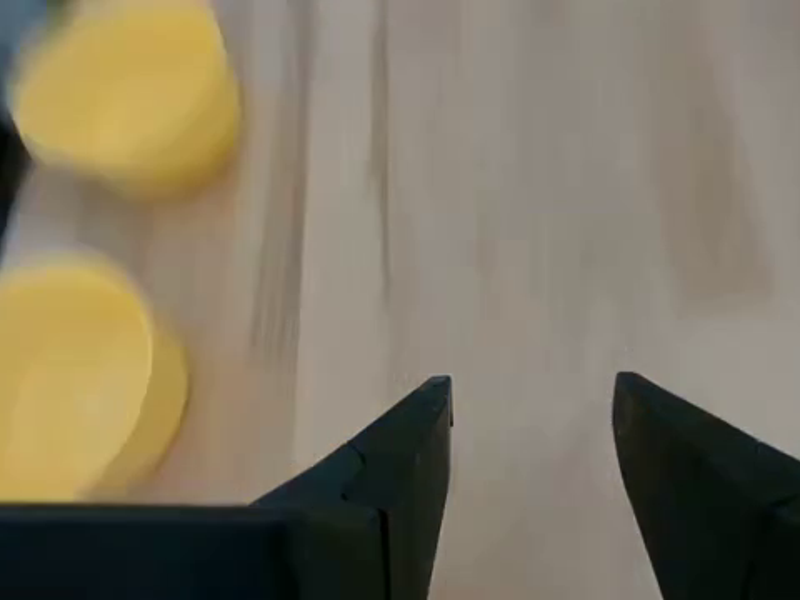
Straight-line distance, gripper fingertips to the bowl @ column 64, row 374? Around 11.1 inches.
